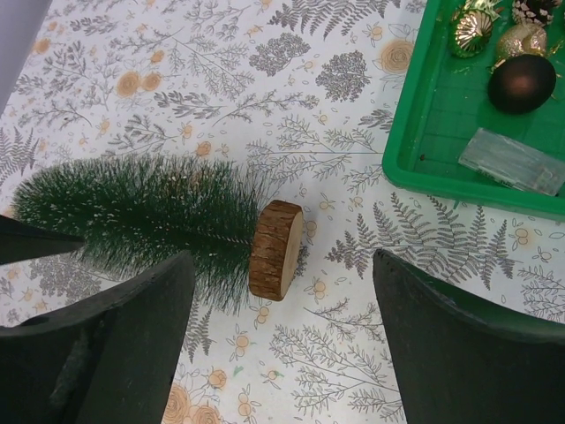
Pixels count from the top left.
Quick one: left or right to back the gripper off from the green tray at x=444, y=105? Left
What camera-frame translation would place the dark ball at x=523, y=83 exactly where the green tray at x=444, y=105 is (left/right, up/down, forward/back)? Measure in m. 0.039 metres left; 0.001 metres down; 0.055 metres forward
